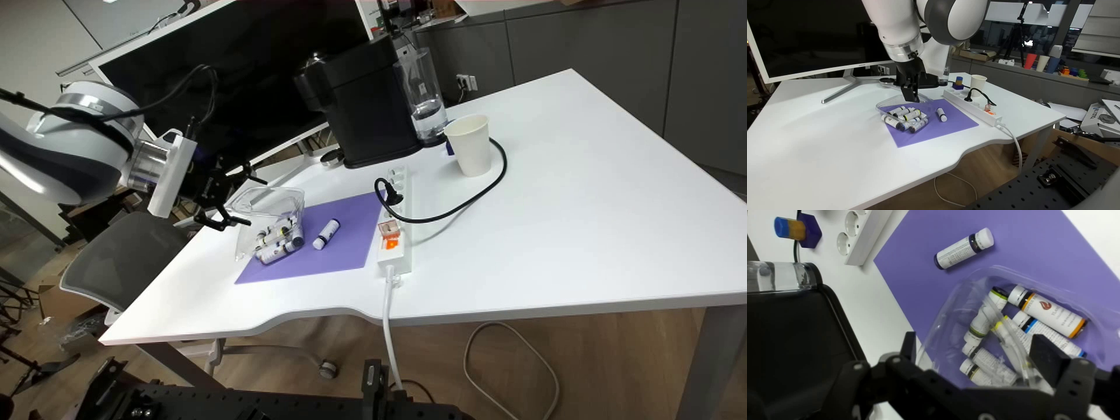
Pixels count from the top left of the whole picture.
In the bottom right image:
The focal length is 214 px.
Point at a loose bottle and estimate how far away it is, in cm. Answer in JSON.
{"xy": [964, 248], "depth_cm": 26.9}
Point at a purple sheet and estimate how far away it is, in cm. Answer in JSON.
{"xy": [922, 268], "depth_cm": 34.0}
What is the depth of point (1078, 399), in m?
0.080
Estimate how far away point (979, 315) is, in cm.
27.5
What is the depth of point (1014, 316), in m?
0.266
